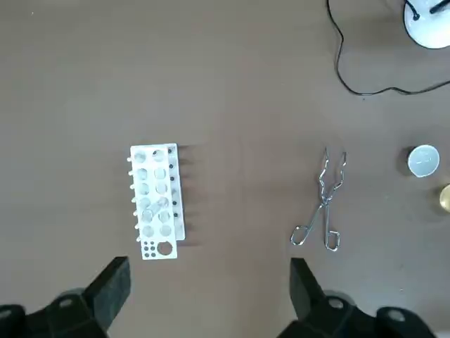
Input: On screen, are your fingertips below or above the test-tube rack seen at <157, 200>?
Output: below
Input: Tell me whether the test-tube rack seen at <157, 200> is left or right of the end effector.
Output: left
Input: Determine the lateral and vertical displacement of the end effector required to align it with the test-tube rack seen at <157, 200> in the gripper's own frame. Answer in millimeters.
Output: 128 millimeters to the left, then 48 millimeters down
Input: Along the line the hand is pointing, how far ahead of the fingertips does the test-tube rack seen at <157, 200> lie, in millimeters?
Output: about 359 millimeters
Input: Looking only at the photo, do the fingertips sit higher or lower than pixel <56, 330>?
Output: higher
